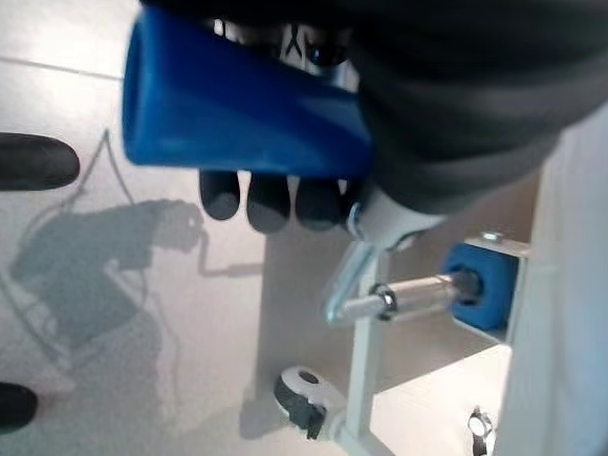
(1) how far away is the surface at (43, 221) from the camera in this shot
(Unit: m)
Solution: 0.439 m.
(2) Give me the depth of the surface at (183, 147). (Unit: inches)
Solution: 3.1 in.
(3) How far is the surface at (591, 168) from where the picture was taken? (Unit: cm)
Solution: 19.3 cm.
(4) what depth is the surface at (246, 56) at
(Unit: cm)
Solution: 8.2 cm.
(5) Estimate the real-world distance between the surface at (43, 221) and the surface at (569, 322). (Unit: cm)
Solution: 56.7 cm.
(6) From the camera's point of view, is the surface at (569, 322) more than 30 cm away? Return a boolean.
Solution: False
